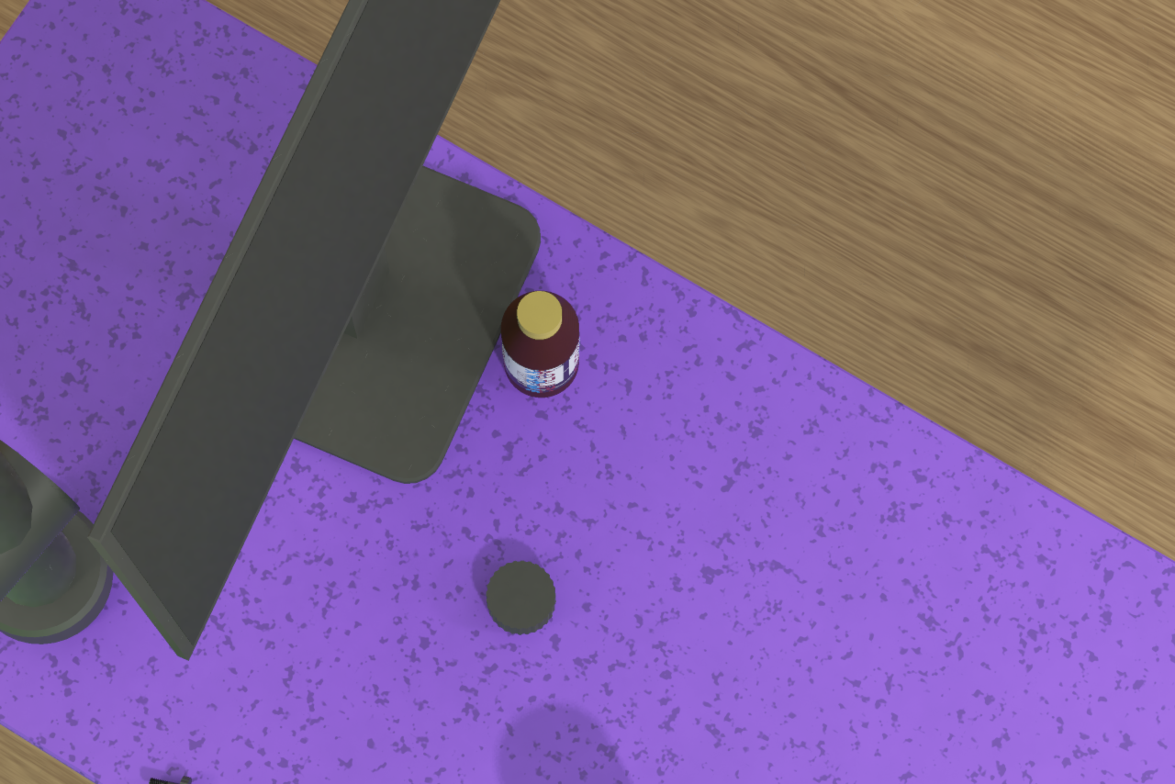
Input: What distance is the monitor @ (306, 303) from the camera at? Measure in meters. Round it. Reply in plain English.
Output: From the lens, the monitor @ (306, 303) is about 1.8m away.
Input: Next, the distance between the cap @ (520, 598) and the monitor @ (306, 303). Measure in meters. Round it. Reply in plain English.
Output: Taking depth into account, the cap @ (520, 598) and the monitor @ (306, 303) are 0.3m apart.
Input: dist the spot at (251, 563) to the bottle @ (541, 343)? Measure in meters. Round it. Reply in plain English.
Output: A straight line from the spot at (251, 563) to the bottle @ (541, 343) would be 0.3m long.
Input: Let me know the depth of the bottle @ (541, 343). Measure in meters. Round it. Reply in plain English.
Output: Seen from the camera, the bottle @ (541, 343) lies at a depth of 2.0m.
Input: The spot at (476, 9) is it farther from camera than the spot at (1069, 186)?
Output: no
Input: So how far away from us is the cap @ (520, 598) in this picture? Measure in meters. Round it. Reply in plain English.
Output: The range from the camera to the cap @ (520, 598) is 2.0m.
